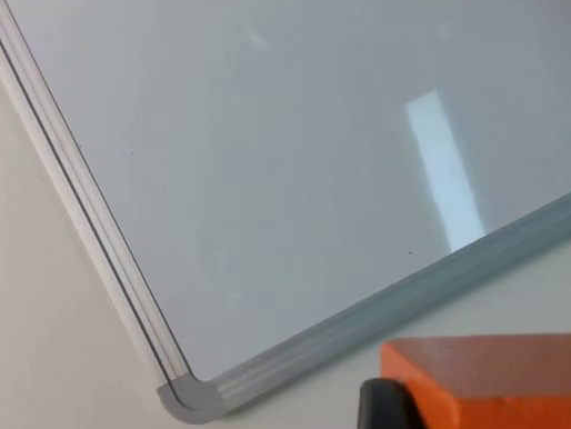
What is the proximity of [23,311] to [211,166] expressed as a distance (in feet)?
0.355

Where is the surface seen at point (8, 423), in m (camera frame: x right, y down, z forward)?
(-0.124, 0.094, 0.309)

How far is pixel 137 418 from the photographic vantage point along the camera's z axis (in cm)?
31.3

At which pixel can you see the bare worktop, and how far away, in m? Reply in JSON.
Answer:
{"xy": [16, 342], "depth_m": 0.313}

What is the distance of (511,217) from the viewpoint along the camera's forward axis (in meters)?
0.336

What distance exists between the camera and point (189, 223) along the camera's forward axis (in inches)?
12.63

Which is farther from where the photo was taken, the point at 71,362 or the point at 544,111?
the point at 544,111

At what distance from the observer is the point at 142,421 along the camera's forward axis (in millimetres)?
313

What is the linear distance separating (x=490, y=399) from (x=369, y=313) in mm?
229

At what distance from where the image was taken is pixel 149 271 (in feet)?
1.038

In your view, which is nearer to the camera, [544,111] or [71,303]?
[71,303]

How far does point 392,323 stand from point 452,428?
0.232 metres

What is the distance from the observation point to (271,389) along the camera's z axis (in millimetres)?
319

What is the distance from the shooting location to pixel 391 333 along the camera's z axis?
0.327m

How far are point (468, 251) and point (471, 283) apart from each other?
16mm

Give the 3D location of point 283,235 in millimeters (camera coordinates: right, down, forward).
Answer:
(-1, 10, 324)

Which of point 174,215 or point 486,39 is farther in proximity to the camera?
point 486,39

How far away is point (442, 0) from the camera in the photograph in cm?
34.3

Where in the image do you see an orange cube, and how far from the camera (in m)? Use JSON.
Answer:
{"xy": [527, 409], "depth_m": 0.095}
